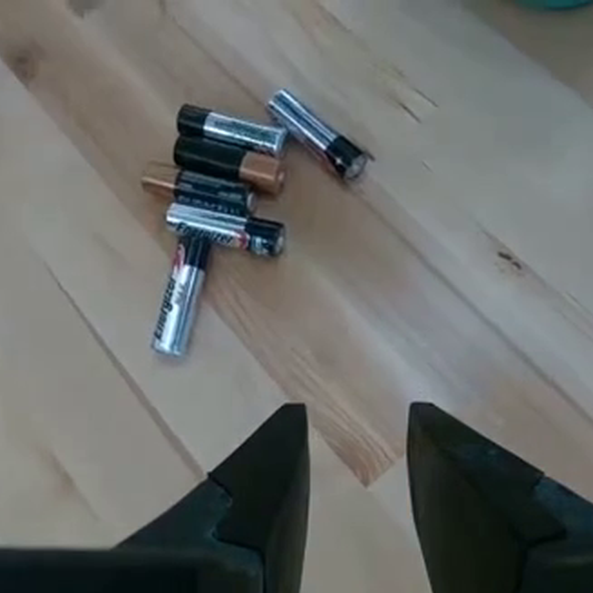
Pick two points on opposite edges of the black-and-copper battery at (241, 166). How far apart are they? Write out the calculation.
Physical size ≈ 5.0 cm
Edge pixels: (174, 147), (283, 179)
Apparent size = √((283 - 174)² + (179 - 147)²) = 114 px
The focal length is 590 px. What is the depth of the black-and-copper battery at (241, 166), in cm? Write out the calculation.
Depth = focal length · physical size / apparent size = 590 · 5.0 / 114 = 25.9 cm
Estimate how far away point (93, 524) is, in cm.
22.9
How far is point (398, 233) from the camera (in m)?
0.242
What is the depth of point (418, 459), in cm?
9.5
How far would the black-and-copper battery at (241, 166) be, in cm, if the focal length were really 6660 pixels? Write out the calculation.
Depth = focal length · physical size / apparent size = 6660 · 5.0 / 114 = 292.1 cm
